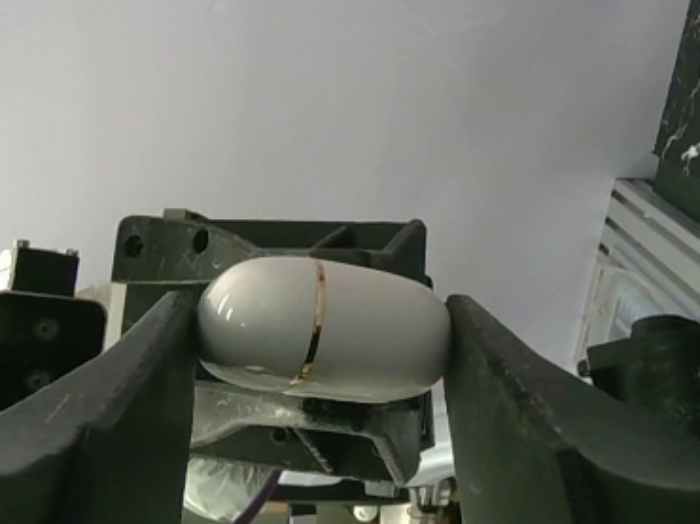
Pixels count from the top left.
**Question:** Hey, is the charging case near <320, 330> within 2 cm of your fingertips right now?
**Answer:** no

